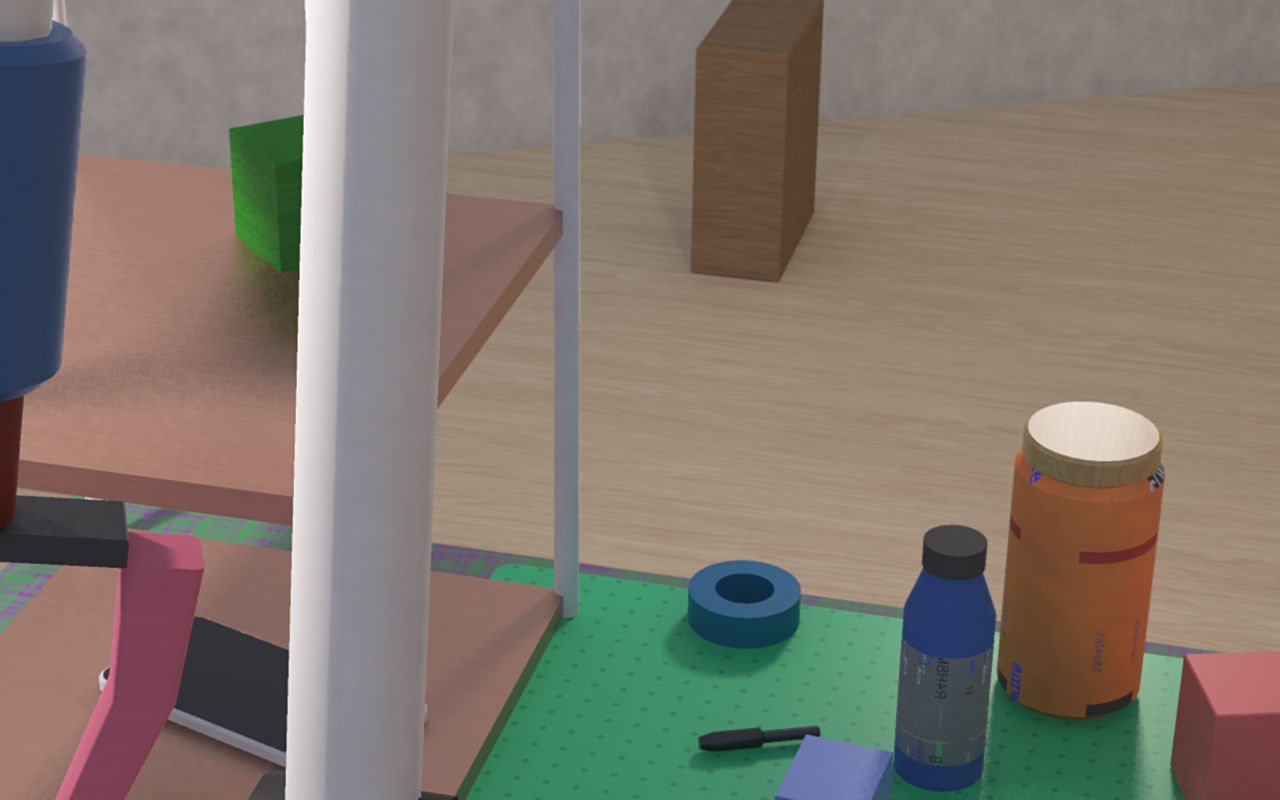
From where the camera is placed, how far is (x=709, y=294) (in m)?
4.024

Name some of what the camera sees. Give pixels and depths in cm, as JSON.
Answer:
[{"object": "jar", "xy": [1080, 560], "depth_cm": 124.7}, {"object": "bottle", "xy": [945, 664], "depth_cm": 120.5}]

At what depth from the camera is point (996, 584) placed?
127.30 inches

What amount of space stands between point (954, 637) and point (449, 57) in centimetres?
49.9

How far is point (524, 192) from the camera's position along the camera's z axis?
439.7 centimetres

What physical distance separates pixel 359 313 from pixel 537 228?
1.491 feet

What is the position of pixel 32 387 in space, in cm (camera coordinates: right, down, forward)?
(-11.5, -0.2, 48.6)

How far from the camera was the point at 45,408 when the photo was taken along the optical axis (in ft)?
3.512

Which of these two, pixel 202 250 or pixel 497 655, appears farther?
pixel 497 655

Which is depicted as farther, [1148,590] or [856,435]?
[856,435]

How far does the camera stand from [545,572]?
4.657ft

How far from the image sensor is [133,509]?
1.478m

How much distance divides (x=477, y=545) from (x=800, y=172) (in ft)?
3.616

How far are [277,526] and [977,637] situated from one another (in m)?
0.451

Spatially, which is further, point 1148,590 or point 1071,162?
point 1071,162

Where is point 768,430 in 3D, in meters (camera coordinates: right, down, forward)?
(0.181, 0.043, 3.607)

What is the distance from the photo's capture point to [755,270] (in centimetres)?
406.3

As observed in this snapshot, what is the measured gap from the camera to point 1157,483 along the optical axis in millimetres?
1247
